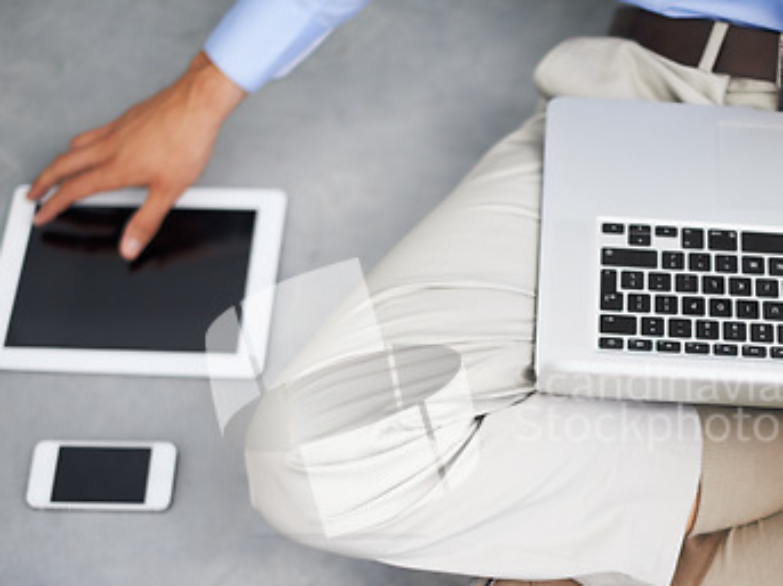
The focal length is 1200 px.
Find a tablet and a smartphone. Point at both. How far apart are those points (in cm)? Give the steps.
Tablet: at (140, 295), depth ≈ 100.6 cm
Smartphone: at (101, 475), depth ≈ 98.0 cm
Gap in the image plane ≈ 15.1 cm
Depth gap = 100.6 - 98.0 = 2.6 cm
Total distance = √(gap in the image plane² + depth gap²) = √(15.1² + 2.6²) = 15.3 cm
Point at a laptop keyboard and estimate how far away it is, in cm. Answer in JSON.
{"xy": [768, 302], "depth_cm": 80.4}
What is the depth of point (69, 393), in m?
1.016
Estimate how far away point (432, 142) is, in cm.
111.9
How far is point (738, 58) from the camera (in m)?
0.900
